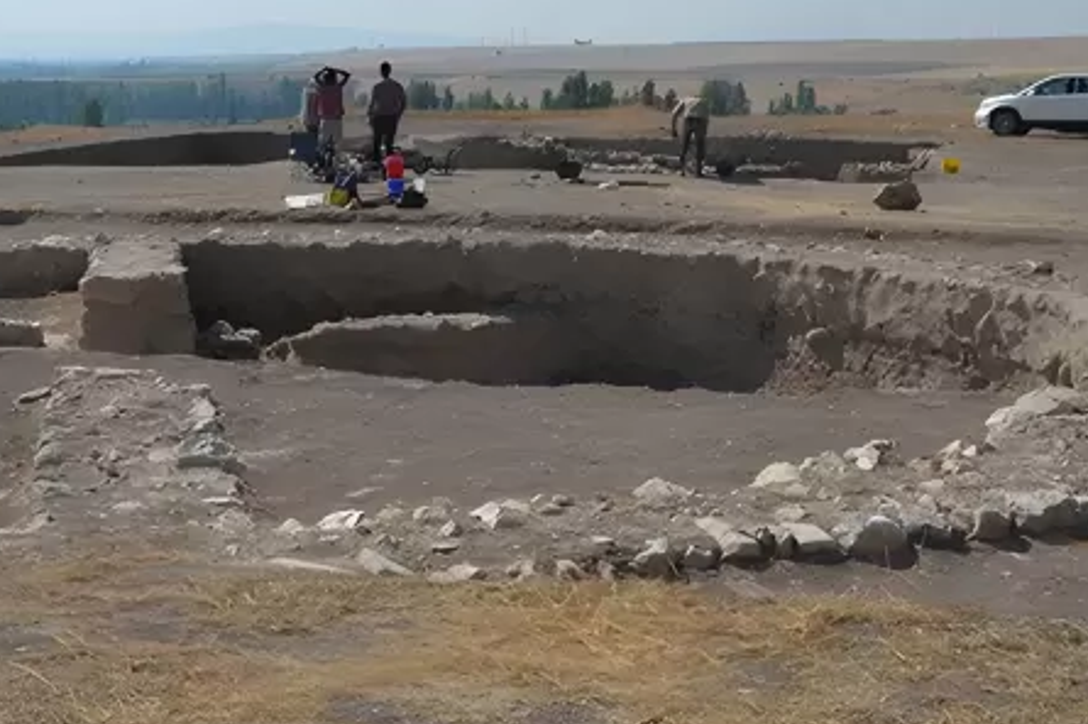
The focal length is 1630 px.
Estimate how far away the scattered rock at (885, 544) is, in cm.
578.1
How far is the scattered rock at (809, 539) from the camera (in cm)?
574.2
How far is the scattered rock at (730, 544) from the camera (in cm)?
570.3
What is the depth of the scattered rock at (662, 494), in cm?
663.7
